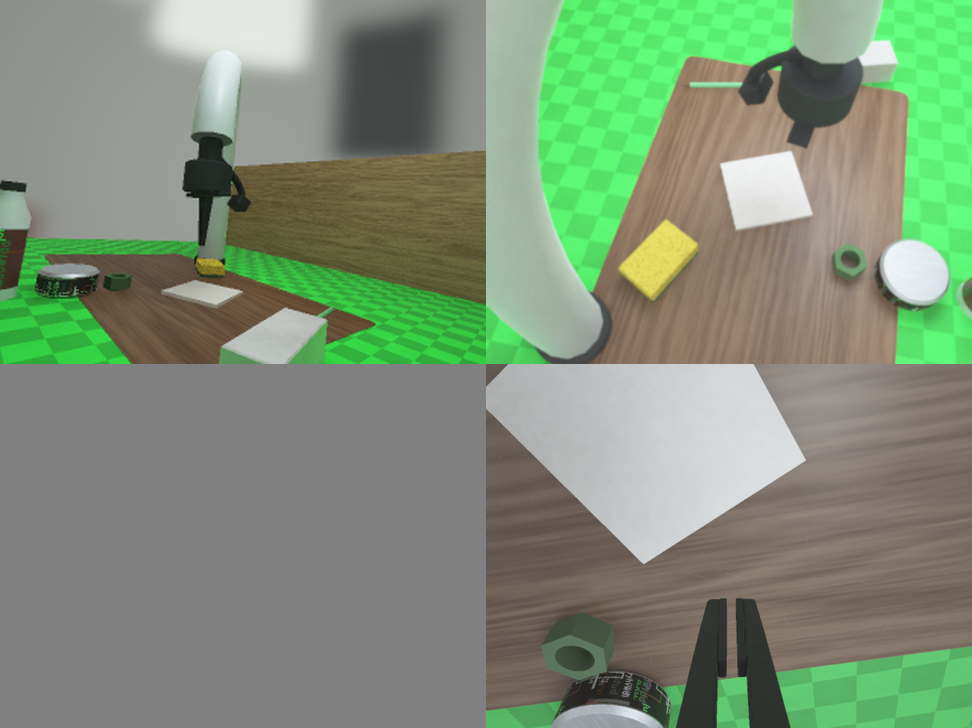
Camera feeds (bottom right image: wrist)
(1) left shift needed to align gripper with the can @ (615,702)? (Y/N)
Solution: Y
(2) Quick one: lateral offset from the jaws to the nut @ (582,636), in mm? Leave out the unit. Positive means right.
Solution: -93
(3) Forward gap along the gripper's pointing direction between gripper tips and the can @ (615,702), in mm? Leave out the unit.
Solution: 57
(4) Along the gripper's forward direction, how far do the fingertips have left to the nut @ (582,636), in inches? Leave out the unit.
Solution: 2.7
